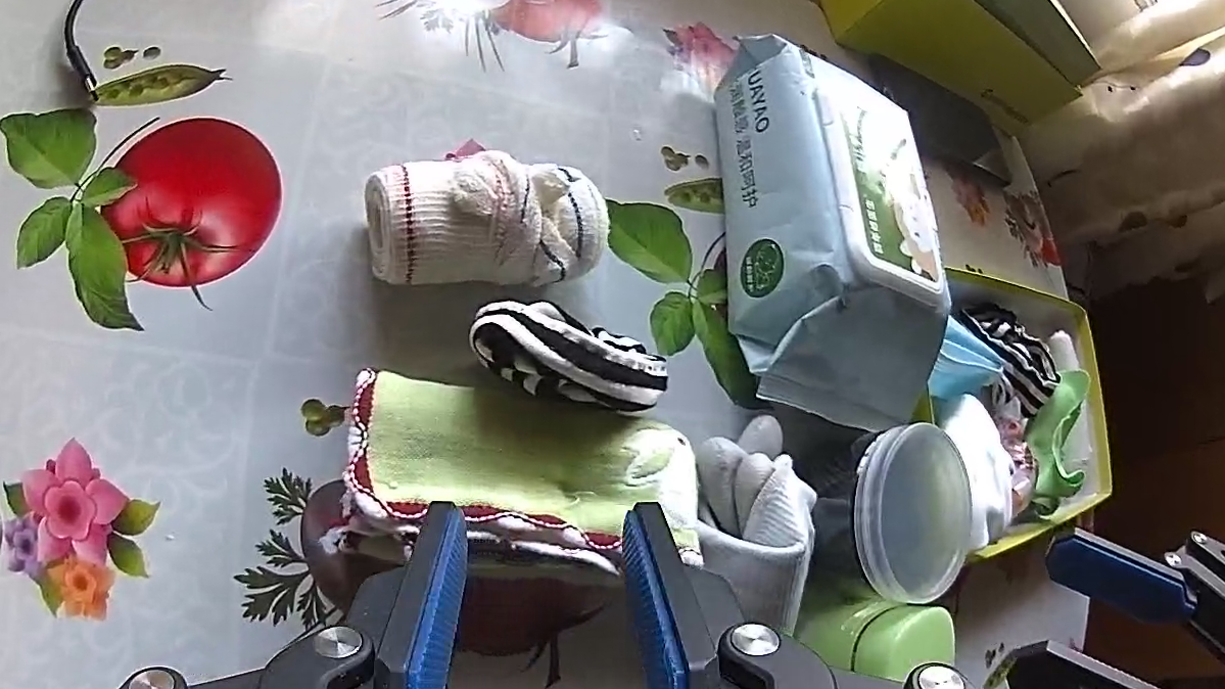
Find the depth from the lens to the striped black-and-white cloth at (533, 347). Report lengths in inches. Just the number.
6.8
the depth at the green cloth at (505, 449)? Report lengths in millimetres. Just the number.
185
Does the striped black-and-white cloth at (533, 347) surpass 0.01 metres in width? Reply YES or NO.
YES
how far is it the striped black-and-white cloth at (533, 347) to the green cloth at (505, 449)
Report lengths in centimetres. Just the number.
3.4
